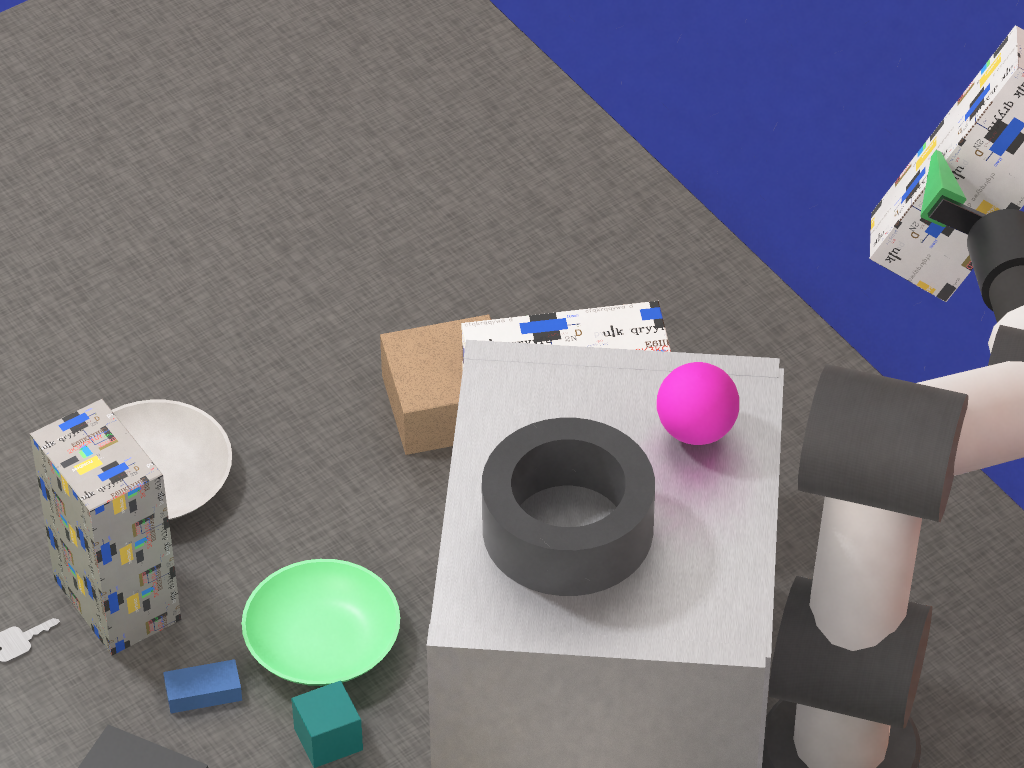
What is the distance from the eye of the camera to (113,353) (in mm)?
2831

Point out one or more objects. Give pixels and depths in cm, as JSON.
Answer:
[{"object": "block", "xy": [202, 686], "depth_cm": 258.3}]

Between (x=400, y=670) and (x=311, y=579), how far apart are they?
0.345 feet

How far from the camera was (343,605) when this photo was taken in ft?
8.688

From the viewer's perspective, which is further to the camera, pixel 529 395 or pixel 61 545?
pixel 61 545

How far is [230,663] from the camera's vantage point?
2.597 m

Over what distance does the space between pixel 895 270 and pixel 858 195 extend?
4.697 feet

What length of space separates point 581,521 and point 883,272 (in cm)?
179.5

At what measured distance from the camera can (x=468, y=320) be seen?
9.131 ft

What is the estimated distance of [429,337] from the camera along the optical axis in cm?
277.1

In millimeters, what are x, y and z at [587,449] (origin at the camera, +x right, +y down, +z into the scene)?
(51, 44, 2296)

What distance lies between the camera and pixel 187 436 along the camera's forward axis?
2758 mm

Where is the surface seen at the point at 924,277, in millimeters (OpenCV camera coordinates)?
(326, -84, 2709)

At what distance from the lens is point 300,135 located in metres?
3.002

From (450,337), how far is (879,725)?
0.522 m

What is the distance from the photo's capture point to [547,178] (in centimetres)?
296.5

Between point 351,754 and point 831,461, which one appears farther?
point 351,754

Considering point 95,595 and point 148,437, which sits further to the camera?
point 148,437
